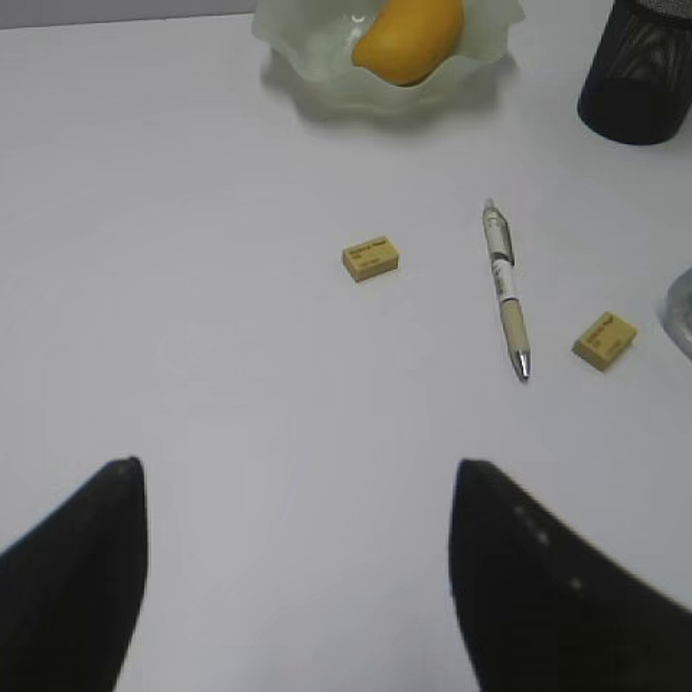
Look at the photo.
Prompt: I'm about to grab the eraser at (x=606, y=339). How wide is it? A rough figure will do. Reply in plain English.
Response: The eraser at (x=606, y=339) measures 2cm across.

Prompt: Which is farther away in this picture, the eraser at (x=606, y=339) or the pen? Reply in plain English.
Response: Comparing the eraser at (x=606, y=339) with the pen, the object at greater depth is the pen.

